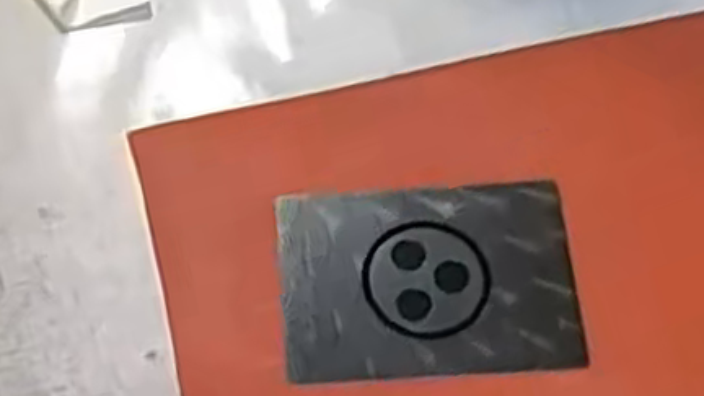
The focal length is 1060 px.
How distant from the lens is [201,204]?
330 mm

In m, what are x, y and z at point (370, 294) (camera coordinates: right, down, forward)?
(0.005, 0.029, 0.315)

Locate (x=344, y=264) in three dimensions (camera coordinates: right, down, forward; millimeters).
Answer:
(-2, 20, 318)

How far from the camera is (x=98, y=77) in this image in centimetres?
36.0

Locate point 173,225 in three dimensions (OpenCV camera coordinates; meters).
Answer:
(-0.056, 0.009, 0.327)

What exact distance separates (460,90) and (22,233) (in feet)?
0.491

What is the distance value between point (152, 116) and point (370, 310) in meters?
0.102

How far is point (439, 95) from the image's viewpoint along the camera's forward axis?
0.355 meters

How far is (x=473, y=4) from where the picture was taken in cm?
37.5

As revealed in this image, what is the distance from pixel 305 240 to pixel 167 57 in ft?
0.292

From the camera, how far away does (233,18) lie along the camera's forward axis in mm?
372

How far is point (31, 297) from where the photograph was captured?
321 millimetres

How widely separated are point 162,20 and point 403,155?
10.3cm

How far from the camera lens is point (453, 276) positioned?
0.320 meters

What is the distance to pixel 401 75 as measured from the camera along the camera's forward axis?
0.360m

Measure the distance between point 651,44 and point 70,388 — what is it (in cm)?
22.0

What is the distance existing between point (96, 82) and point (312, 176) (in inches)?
3.36

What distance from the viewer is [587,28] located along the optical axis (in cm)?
37.2
